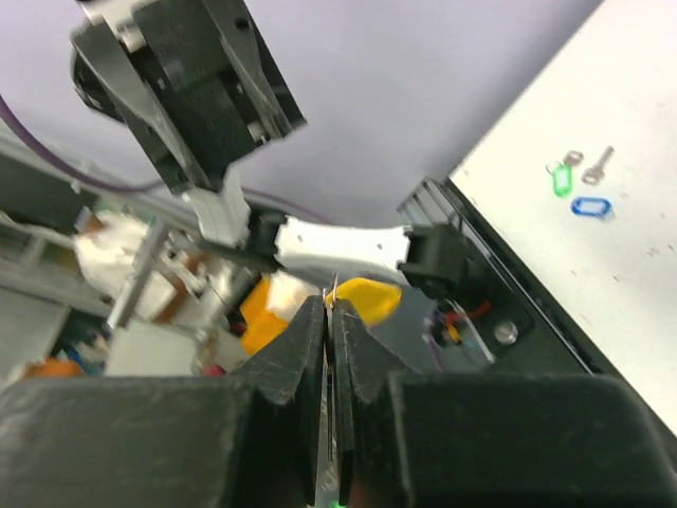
measured depth of point column 409, row 388 (mm): 35
viewer distance to point column 343, row 29 (mm): 624
point column 364, row 267-to-point column 150, row 366 depth gap (mm): 2046
sensor-to-point column 71, row 229 distance (mm): 812
camera range to point column 602, row 322 (mm): 450
point column 640, row 158 depth estimate (mm): 484
true distance point column 409, row 388 to point column 640, row 158 (mm): 583
